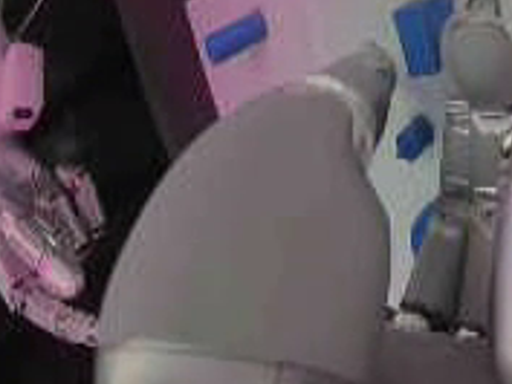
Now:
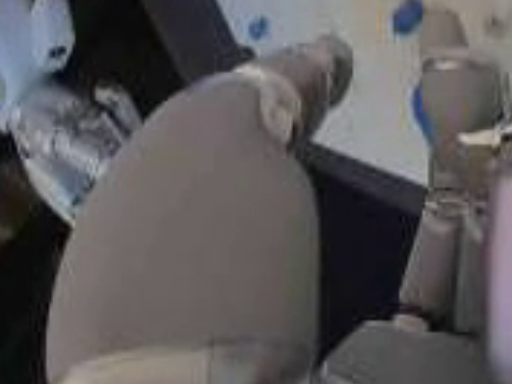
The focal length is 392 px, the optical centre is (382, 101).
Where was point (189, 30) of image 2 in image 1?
[178, 107]
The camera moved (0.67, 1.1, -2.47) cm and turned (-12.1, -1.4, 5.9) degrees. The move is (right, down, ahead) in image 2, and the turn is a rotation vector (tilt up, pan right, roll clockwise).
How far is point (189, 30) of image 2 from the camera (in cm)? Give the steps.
Same point in image 1: (178, 107)
Lens distortion: too large to triangulate
Estimated depth ≈ 46.7 cm
